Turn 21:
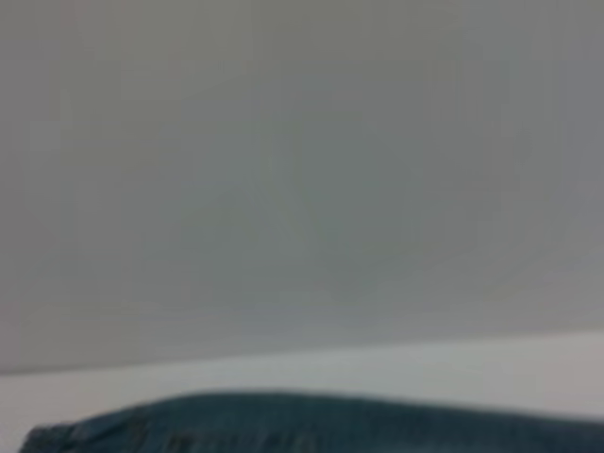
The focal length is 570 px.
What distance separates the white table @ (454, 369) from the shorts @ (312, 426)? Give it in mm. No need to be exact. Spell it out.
One hundred fourteen millimetres.

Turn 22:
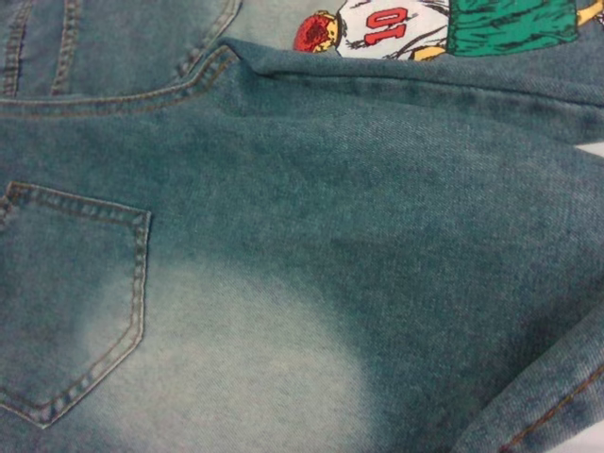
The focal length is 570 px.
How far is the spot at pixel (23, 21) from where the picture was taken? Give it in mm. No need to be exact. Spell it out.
Four hundred seven millimetres.

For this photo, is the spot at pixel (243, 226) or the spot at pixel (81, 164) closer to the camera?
The spot at pixel (243, 226).

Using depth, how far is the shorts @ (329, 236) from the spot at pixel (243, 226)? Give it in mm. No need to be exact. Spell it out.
Forty-six millimetres.

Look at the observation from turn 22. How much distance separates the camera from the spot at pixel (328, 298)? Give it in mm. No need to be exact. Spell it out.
Two hundred fifty-eight millimetres.

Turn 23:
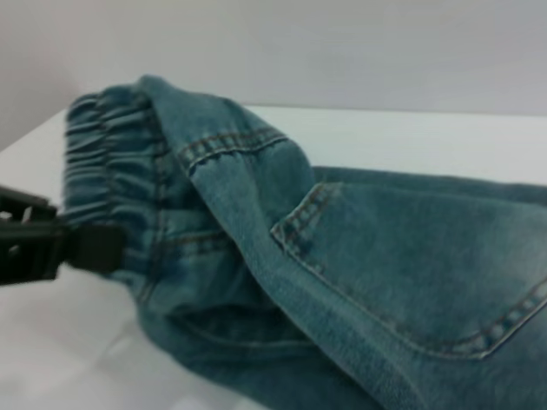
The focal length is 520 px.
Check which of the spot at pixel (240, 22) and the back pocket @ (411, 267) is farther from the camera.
The spot at pixel (240, 22).

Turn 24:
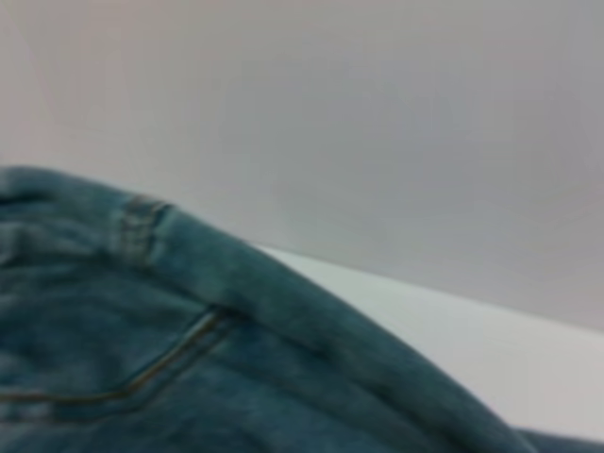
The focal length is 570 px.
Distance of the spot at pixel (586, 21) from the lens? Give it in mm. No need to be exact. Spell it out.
Two hundred fifty-two millimetres.

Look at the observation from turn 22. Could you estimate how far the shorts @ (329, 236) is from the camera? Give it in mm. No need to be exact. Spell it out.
Two hundred sixty-four millimetres.

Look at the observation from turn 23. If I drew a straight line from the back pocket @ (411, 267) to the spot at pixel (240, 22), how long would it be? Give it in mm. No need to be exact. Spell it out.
Two hundred sixty-five millimetres.

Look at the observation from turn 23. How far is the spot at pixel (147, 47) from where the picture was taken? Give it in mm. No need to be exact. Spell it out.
Five hundred thirty-eight millimetres.

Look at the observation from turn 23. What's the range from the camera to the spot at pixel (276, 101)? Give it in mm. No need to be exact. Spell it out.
Four hundred ninety-four millimetres.

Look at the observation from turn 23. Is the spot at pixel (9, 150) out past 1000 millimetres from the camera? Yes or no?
No.

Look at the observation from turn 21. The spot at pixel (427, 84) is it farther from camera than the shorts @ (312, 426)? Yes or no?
No.

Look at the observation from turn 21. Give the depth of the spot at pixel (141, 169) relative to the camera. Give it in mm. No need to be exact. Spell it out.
Four hundred forty millimetres.

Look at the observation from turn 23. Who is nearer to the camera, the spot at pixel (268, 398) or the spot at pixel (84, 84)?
The spot at pixel (268, 398).

